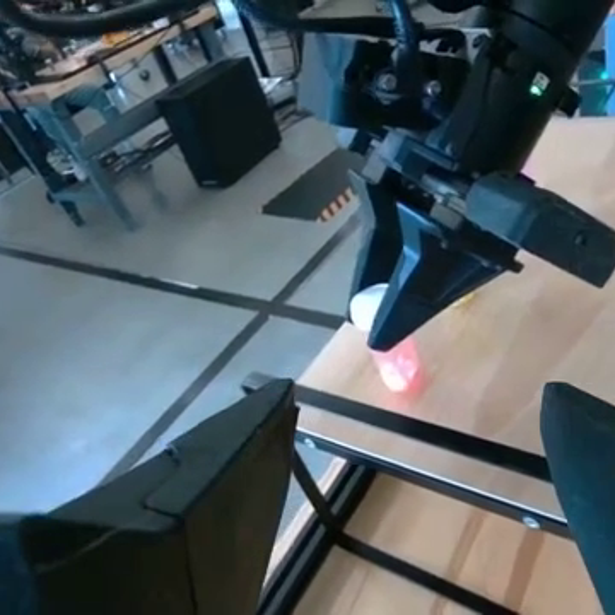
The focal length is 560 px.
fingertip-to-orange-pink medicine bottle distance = 7.8 inches
